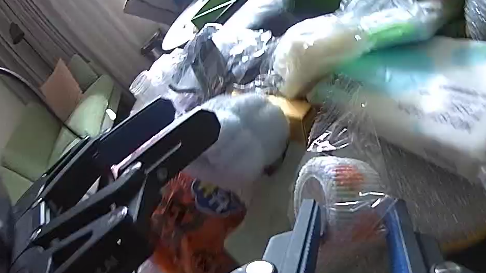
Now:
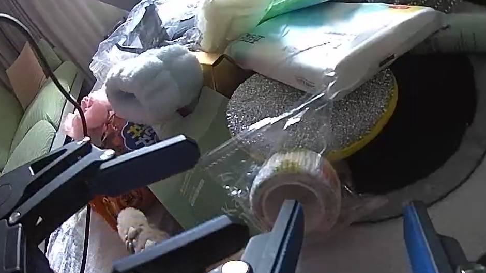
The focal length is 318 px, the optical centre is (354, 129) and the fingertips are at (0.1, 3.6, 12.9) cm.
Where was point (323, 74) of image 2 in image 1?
[472, 156]
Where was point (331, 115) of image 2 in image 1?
[464, 188]
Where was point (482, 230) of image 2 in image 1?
out of view
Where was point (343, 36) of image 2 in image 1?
[474, 97]
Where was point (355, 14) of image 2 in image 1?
[471, 60]
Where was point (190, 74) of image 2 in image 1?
[275, 131]
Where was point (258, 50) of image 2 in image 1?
[360, 103]
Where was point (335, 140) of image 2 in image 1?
[474, 222]
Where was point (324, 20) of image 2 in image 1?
[433, 65]
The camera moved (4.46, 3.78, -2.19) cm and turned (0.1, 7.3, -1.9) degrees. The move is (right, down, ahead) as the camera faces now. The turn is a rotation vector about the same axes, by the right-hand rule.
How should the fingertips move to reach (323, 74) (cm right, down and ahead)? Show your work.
Same point in image 1: (472, 156)
Lens distortion: small
Without the rotation = (472, 156) rotated by (-0.1, -7.3, 1.9) degrees = (427, 159)
Disparity in x = 427 - 323 = 104 px
Pixels from centre = 427 - 354 = 73 px
Depth = (focal length · move right - pixels from centre · move ahead) / disparity = (318 · 4.46 - 73 · (-2.19)) / 104 = (1418.28 - (-159.87)) / 104 = 1578.15 / 104 = 15.2 cm
Right of the camera = (x - centre x) · depth / focal length = (323 - 354) · 15.2 / 318 = -1.5 cm
Down from the camera = (y - centre y) · depth / focal length = (74 - 129) · 15.2 / 318 = -2.6 cm
Offset = (right, down, depth) - fingertips = (-1.5, -2.6, 15.2) - (0.1, 3.6, 12.9) = (-1.6, -6.2, 2.3) cm
Between the fingers? no
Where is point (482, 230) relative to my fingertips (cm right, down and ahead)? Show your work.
Same point in image 1: out of view, so can't triangulate
Estimated depth ≈ 13.0 cm
Right of the camera ≈ 5.8 cm
Down from the camera ≈ 4.6 cm
Offset = (right, down, depth) - fingertips = (5.8, 4.6, 13.0) - (0.1, 3.6, 12.9) = (5.7, 1.0, 0.1) cm
Between the fingers? no
